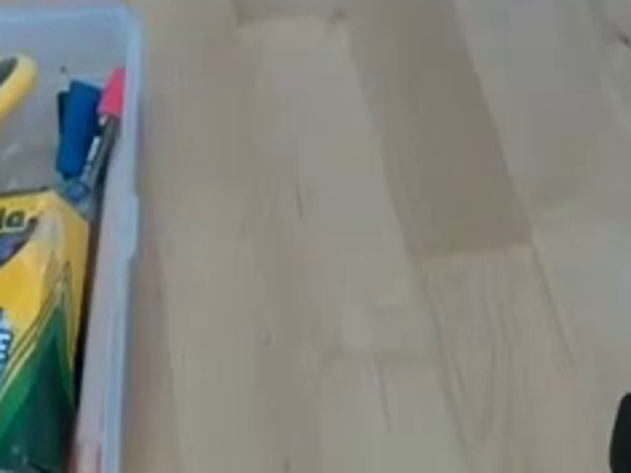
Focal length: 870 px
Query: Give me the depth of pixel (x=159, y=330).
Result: About 32.2 cm.
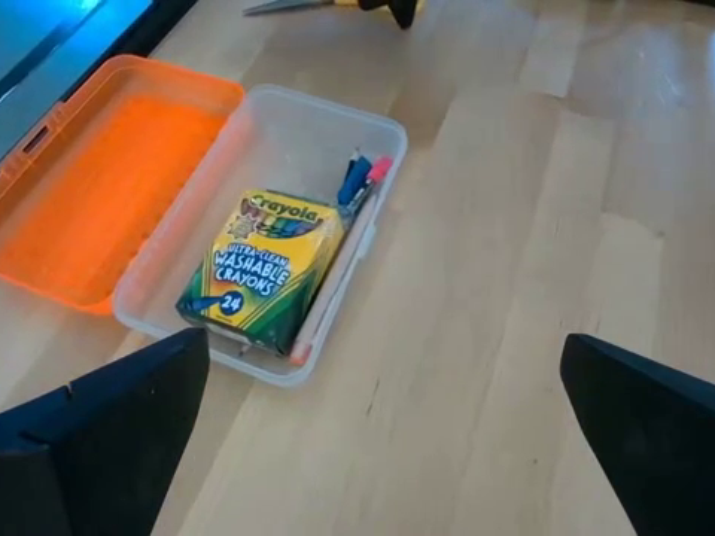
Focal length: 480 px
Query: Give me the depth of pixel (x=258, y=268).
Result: About 30.3 cm.
